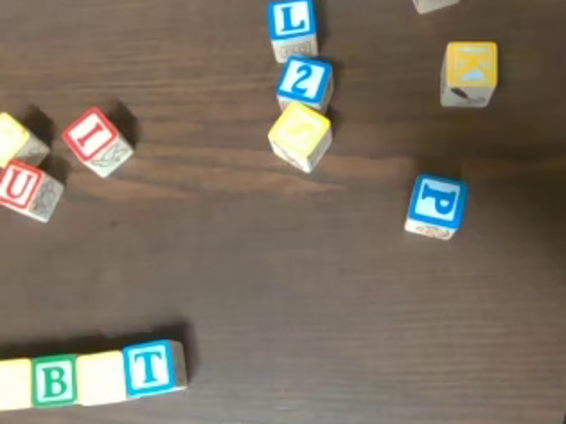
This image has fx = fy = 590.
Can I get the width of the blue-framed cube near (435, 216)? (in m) 0.031
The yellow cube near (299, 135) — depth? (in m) 0.369
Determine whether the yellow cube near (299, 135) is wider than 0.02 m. Yes.
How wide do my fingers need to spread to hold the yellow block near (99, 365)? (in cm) 2.9
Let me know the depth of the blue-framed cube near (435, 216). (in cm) 34.4
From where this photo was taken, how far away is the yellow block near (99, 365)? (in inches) 14.0
